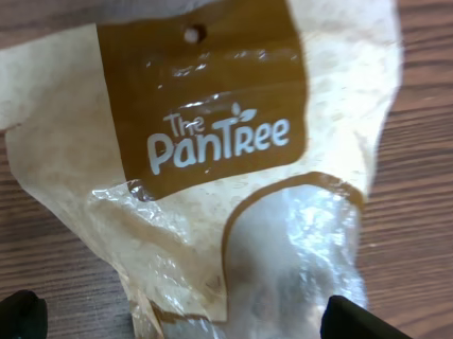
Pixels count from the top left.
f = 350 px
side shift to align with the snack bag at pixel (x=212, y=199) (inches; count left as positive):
-0.5
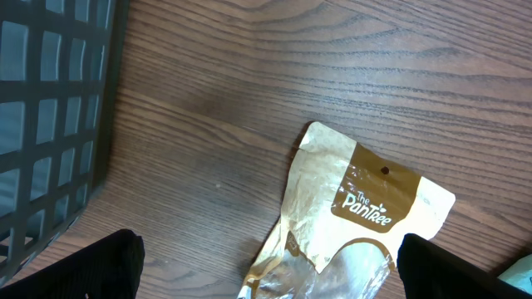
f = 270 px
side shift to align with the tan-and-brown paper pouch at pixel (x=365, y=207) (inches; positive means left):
-3.3
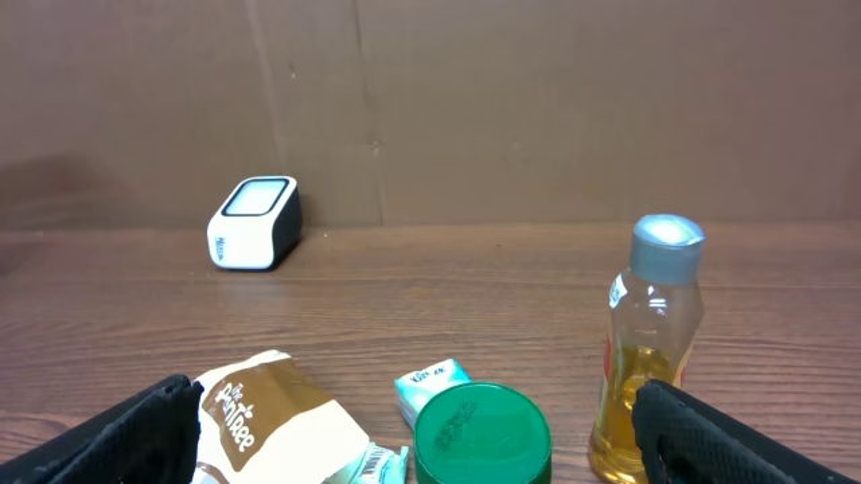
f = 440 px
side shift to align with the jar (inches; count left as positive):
-1.0
